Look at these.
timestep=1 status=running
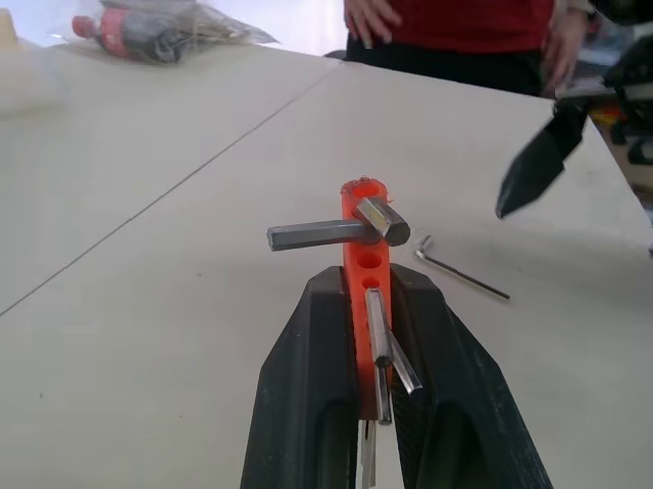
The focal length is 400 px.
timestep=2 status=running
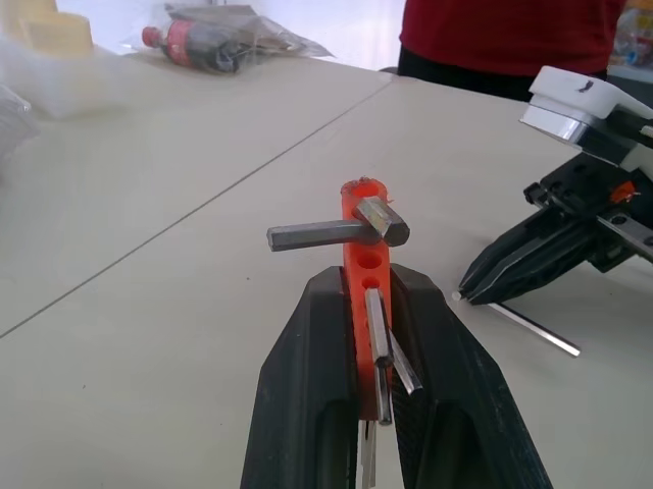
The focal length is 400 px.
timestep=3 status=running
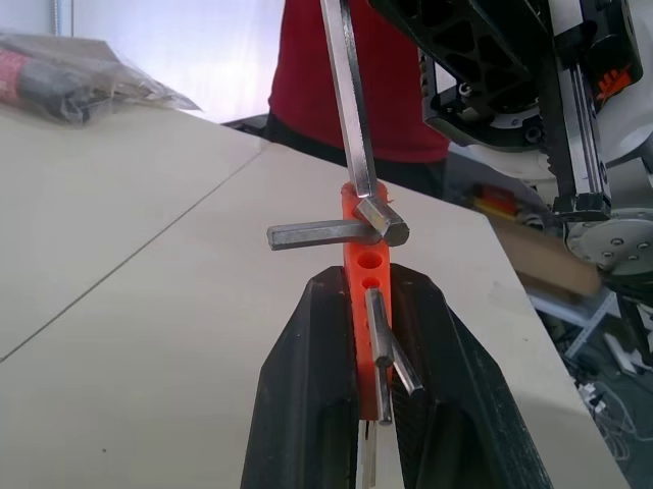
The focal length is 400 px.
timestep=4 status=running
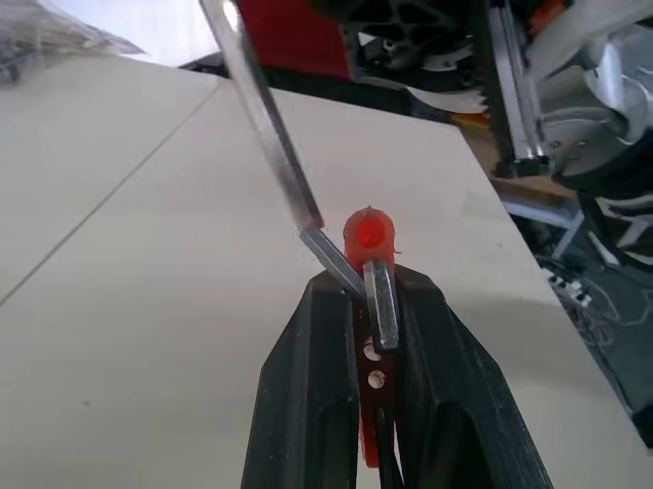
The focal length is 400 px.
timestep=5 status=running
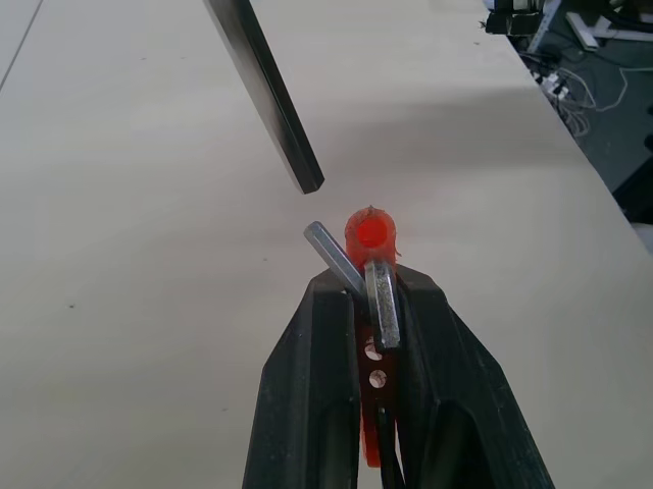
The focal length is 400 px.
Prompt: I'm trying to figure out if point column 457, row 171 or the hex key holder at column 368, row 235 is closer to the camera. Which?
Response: the hex key holder at column 368, row 235

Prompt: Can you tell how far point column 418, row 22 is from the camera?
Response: approximately 13.6 inches

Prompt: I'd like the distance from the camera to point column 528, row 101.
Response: approximately 11.7 inches

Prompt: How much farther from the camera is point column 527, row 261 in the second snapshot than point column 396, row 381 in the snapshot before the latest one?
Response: 5.6 inches

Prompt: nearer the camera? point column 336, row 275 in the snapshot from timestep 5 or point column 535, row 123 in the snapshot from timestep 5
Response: point column 336, row 275 in the snapshot from timestep 5

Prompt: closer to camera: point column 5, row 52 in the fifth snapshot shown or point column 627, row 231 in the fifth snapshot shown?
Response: point column 627, row 231 in the fifth snapshot shown

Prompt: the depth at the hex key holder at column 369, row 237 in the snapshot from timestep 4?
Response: approximately 3.3 inches

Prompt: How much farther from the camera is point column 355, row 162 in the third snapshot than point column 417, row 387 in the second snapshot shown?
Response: 0.8 inches

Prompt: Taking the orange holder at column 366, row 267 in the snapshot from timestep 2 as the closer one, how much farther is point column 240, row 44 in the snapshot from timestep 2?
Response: approximately 18.6 inches

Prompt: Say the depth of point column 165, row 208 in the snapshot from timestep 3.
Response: approximately 14.9 inches

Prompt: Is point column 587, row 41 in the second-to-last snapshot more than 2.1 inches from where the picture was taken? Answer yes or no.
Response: yes

